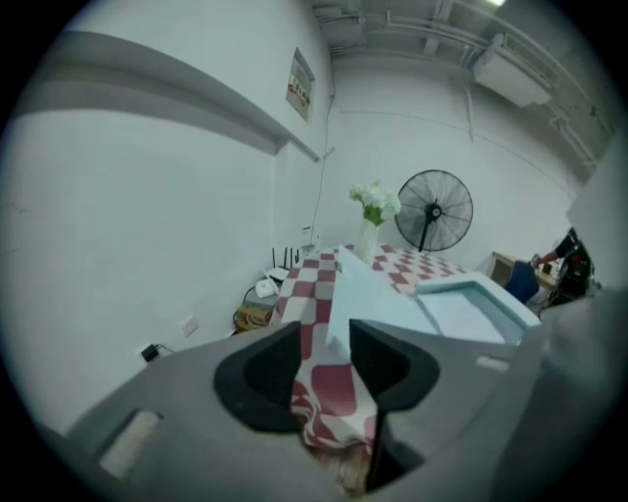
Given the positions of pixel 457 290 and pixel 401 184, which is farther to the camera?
pixel 401 184

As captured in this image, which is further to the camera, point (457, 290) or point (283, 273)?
point (283, 273)

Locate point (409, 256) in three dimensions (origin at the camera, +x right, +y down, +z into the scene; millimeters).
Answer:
(509, 41, 785)

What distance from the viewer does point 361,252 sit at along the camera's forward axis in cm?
47.1

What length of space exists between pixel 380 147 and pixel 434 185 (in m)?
0.724

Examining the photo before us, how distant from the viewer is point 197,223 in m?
0.584

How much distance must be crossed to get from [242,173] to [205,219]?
1.210 feet

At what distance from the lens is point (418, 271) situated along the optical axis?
59.9 centimetres

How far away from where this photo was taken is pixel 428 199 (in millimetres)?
1184

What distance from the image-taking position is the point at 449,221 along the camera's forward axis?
1158 mm

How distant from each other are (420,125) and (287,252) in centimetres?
197.9

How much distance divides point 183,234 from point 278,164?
84.0 centimetres

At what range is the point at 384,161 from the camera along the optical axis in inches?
56.22

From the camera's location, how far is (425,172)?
1.089m

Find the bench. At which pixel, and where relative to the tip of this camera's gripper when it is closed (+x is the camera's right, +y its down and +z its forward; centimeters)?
(315,293), offset (-2.5, 6.9, 28.9)

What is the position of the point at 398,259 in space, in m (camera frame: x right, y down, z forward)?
(0.402, 0.053, 0.721)

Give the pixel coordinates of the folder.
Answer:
[392, 300]

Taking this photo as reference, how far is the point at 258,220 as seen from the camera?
1017 millimetres

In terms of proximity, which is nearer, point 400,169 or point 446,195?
point 446,195
